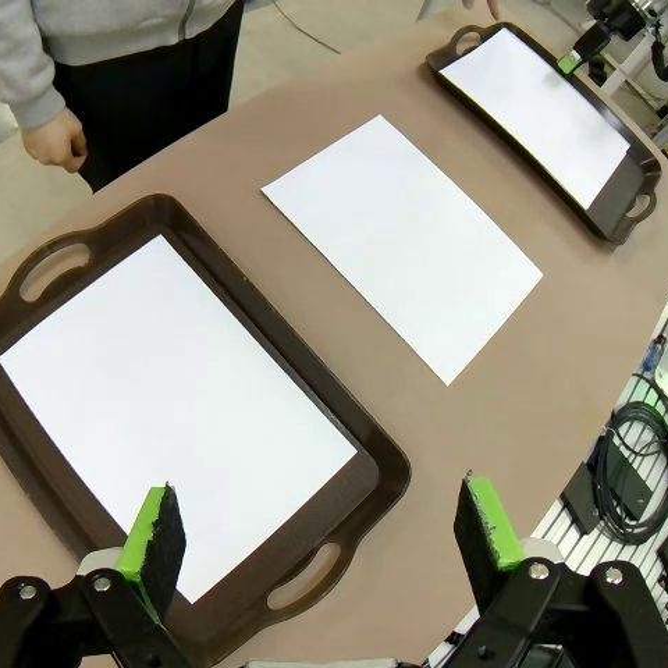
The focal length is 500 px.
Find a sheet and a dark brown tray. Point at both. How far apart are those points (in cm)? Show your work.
Sheet: pixel (386, 216), depth ~ 56.5 cm
Dark brown tray: pixel (210, 626), depth ~ 40.0 cm
Gap across the image ~ 44.0 cm
Depth gap = 56.5 - 40.0 = 16.5 cm
Distance = sqrt(gap across the image**2 + depth gap**2) = sqrt(44.0**2 + 16.5**2) = 47.0 cm
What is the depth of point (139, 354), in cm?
46.1
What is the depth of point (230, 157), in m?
0.55
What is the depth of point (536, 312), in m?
0.57
